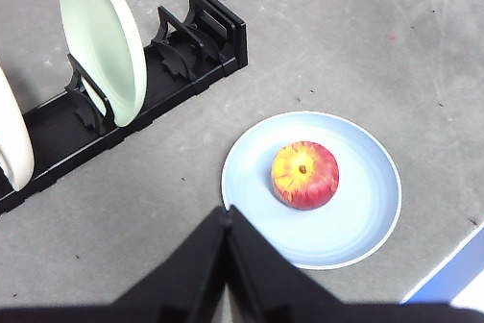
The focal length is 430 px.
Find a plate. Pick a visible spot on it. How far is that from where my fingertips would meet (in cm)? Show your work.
Where the fingertips would meet: pixel (228, 236), depth ≈ 12.3 cm
Plate: pixel (362, 218), depth ≈ 48.1 cm
Forward = object depth - fingertip depth = 48.1 - 12.3 = 35.8 cm
Right of the fingertips ≈ 15.0 cm
Down from the fingertips ≈ 6.6 cm
Straight-line distance = sqrt(forward^2 + right^2 + down^2) = sqrt(35.8^2 + 15.0^2 + 6.6^2) = 39.4 cm
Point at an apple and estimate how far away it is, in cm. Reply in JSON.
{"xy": [304, 175], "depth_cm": 45.7}
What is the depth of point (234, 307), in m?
0.107
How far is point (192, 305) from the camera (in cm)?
7.8
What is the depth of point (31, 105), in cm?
62.5
